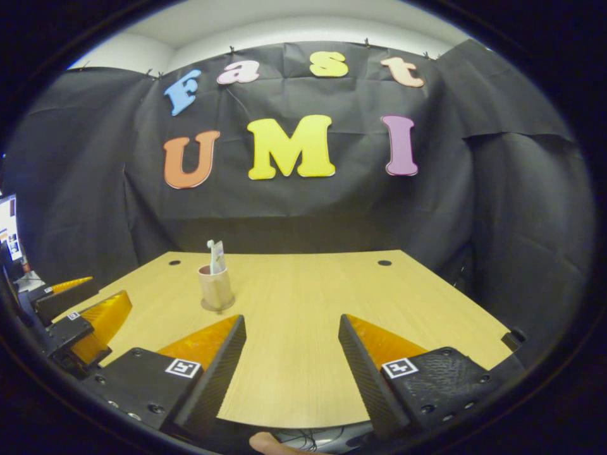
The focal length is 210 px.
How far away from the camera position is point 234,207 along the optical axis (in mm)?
798

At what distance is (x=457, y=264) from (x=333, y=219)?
2.273ft

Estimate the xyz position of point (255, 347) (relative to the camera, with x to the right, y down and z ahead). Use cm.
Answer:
(-8.4, 24.5, 29.5)

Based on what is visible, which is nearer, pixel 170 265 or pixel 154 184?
pixel 170 265

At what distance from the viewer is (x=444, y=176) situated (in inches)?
27.80

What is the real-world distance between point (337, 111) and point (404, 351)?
3.009 feet

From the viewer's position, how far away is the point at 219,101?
734 millimetres

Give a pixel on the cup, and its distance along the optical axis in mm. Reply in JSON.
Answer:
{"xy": [216, 287], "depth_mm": 412}

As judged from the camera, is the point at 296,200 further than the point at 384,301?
Yes

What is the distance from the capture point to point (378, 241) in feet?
2.677

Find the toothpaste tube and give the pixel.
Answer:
(217, 257)

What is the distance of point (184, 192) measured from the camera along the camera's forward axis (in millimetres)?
788

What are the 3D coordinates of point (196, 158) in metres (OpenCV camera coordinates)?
(-0.480, -0.359, 0.776)

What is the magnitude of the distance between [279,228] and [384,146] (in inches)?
22.90

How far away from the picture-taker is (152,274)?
55.9 cm

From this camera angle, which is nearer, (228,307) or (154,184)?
(228,307)

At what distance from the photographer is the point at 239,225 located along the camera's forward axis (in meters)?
0.810

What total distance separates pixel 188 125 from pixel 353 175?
828 millimetres

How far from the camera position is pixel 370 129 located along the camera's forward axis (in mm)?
718
